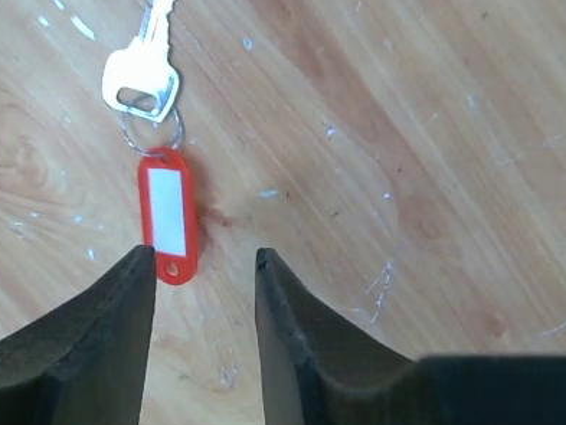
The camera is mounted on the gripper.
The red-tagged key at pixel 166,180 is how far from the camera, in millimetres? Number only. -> 189
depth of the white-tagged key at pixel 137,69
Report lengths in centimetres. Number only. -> 18.6
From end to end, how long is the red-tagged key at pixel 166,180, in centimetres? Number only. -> 4.9
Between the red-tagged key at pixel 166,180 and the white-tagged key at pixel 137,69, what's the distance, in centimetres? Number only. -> 3.8
